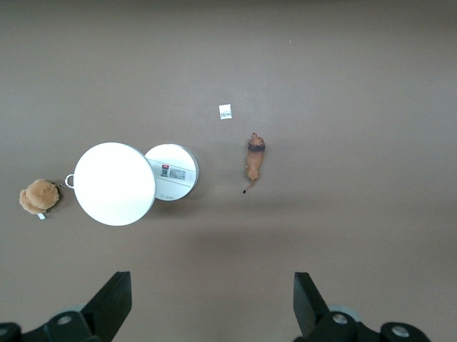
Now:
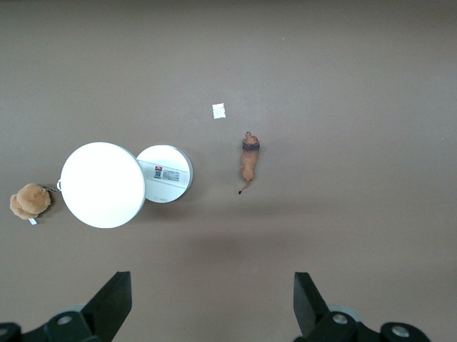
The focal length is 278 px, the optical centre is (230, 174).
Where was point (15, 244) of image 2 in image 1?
[23, 237]
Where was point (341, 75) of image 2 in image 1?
[346, 79]
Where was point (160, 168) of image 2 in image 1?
[167, 167]
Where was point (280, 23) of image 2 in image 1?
[287, 26]
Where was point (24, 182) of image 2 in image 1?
[33, 177]
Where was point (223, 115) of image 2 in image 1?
[230, 116]
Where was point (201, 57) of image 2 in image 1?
[209, 58]
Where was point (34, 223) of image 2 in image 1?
[42, 218]
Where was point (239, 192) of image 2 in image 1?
[244, 192]
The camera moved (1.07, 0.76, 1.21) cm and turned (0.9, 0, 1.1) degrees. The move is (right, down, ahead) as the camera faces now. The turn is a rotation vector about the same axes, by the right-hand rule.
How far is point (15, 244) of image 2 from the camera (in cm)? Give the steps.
Same point in image 1: (23, 237)
Lens distortion: small
Without the rotation = (23, 237) rotated by (-0.9, 0, -1.1) degrees = (24, 246)
Parallax in x = 24 - 15 = 9 px, too small to triangulate
Estimated depth: about 61.3 cm
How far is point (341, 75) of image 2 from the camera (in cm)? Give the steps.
Same point in image 1: (346, 79)
Lens distortion: small
Without the rotation = (346, 79) rotated by (-0.9, 0, -1.1) degrees = (344, 82)
Parallax in y = 82 - 75 = 7 px, too small to triangulate
Estimated depth: about 55.8 cm
